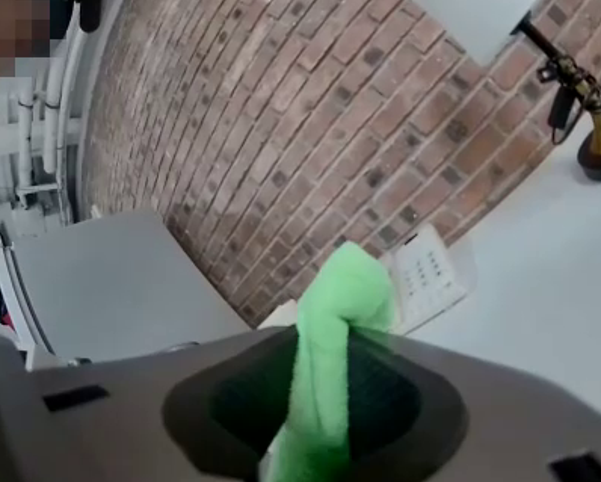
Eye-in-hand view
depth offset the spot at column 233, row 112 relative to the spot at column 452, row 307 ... 277 millimetres
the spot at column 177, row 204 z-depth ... 809 millimetres
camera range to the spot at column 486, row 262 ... 288 millimetres
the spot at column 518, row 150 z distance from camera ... 308 millimetres
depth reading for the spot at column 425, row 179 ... 418 millimetres
